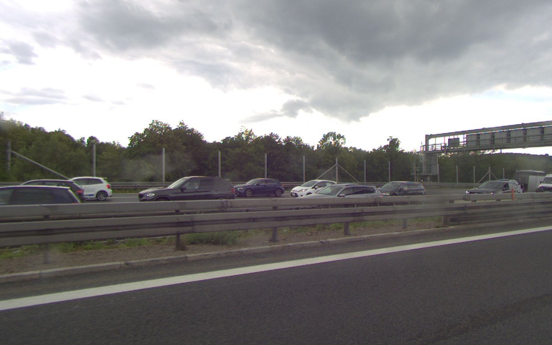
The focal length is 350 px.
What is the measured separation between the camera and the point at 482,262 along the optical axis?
5.93 meters

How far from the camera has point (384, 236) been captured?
821 cm

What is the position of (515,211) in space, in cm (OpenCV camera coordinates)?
(803, 126, 1190)

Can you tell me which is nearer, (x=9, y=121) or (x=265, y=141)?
(x=9, y=121)

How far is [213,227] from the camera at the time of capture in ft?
20.7

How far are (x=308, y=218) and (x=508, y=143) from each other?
46287 millimetres

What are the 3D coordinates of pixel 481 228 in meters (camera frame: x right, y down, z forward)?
(5.61, 1.47, 9.66)

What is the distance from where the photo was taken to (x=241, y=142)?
251 ft

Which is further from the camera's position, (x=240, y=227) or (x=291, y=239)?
(x=291, y=239)

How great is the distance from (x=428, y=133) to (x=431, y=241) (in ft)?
174

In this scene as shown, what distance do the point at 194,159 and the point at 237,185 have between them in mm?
60319

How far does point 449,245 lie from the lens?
792 centimetres

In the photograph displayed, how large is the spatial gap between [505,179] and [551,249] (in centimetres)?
526

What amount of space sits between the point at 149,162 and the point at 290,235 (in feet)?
179

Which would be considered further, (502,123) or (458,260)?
(502,123)

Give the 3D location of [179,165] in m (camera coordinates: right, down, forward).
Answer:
(-19.22, -1.41, 68.92)

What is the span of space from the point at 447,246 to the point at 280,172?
2689 inches

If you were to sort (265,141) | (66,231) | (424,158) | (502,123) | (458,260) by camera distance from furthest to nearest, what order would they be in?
(265,141) → (424,158) → (502,123) → (458,260) → (66,231)

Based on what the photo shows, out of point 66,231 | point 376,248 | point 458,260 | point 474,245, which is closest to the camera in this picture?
point 66,231

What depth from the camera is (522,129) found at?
4493 centimetres

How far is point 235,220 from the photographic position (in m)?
6.54

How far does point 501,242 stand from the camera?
779cm

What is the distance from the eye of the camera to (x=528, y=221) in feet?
37.6
